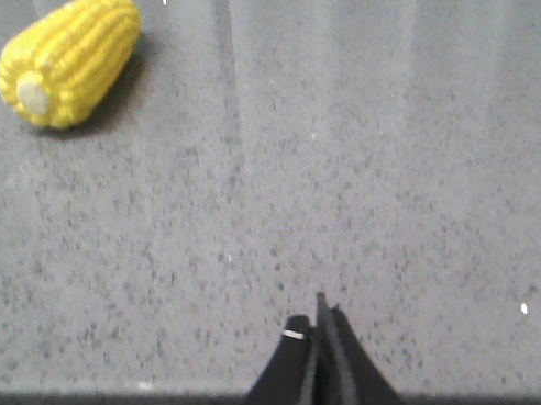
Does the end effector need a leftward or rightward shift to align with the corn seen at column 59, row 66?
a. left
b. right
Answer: a.
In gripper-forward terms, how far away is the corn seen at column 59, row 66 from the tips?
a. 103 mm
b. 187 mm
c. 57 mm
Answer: b.
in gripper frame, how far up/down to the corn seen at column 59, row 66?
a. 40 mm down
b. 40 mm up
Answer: b.
